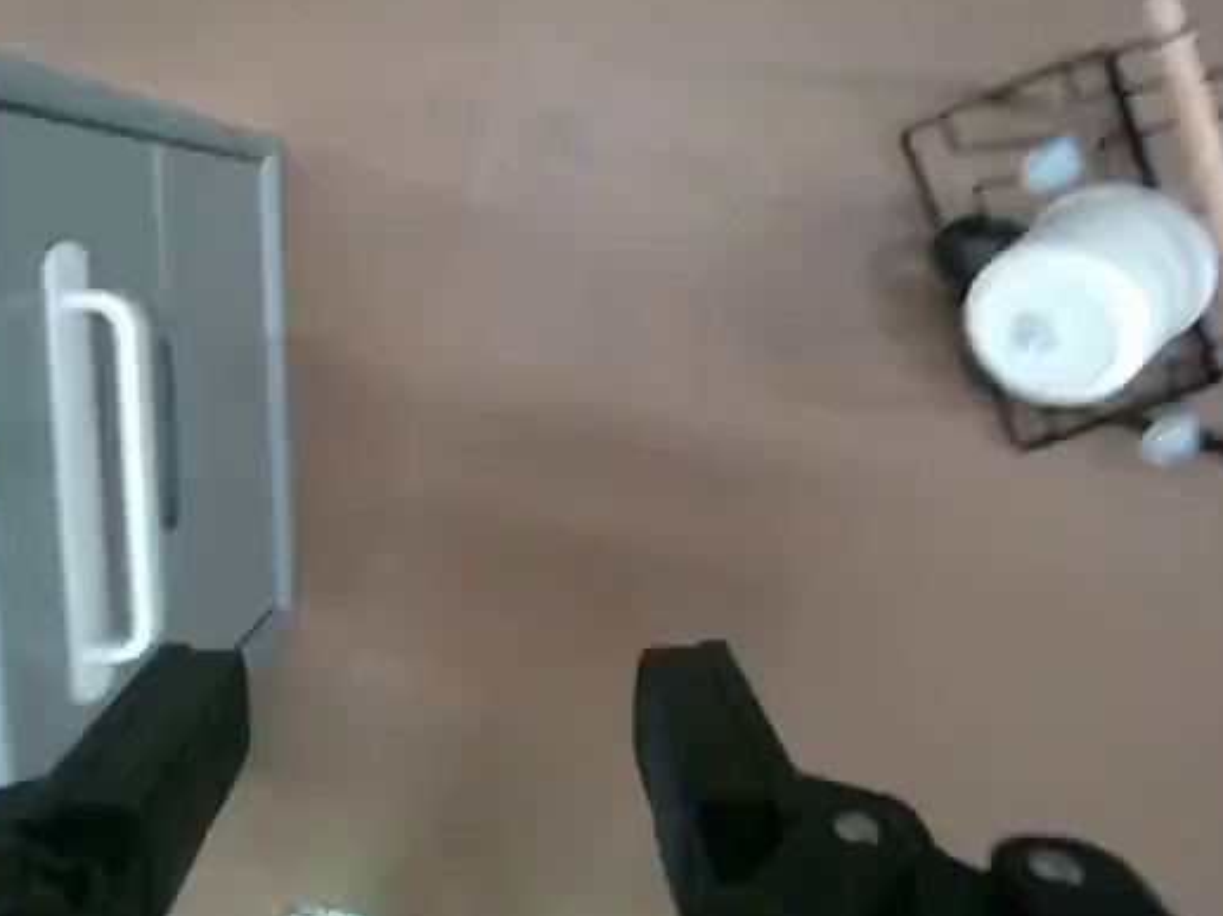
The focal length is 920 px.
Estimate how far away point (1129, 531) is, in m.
0.61
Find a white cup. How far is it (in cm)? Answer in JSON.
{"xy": [1110, 275], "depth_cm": 43.4}
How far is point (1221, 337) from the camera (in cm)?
58.1
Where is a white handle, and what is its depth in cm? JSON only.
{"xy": [69, 294], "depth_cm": 38.6}
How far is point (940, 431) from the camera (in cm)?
61.1
